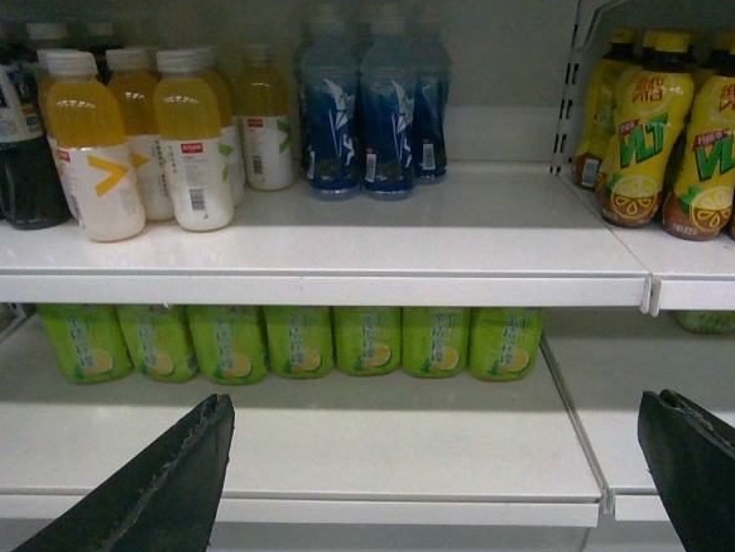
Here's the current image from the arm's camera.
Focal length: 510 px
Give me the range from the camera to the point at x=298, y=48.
Somewhere near 0.644 m.
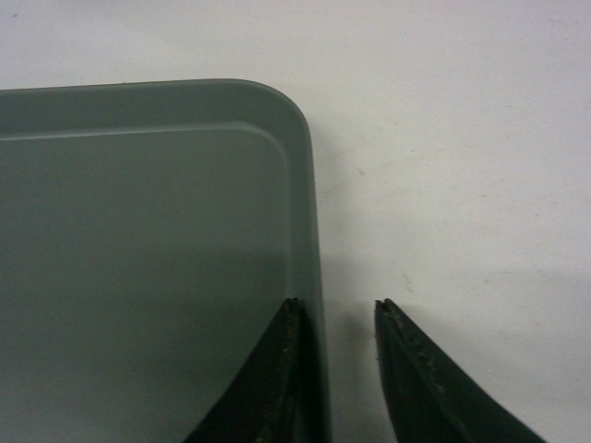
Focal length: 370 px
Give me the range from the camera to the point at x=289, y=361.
Somewhere near 0.074 m.
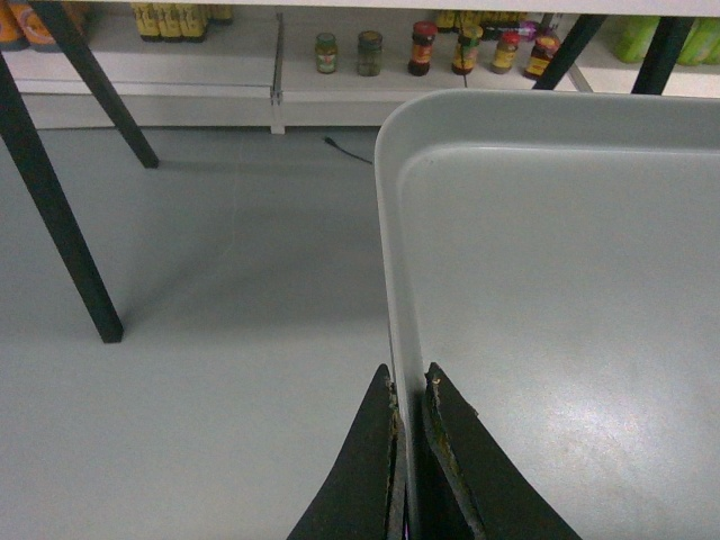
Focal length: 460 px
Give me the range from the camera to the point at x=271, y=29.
Somewhere near 1.414 m.
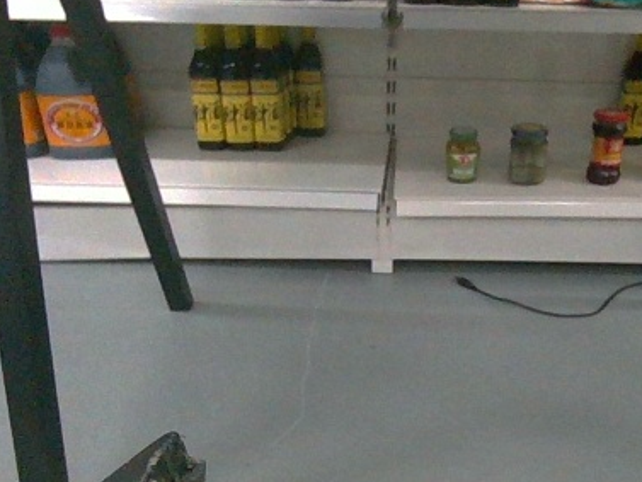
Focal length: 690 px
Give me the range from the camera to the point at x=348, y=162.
Somewhere near 1.412 m.
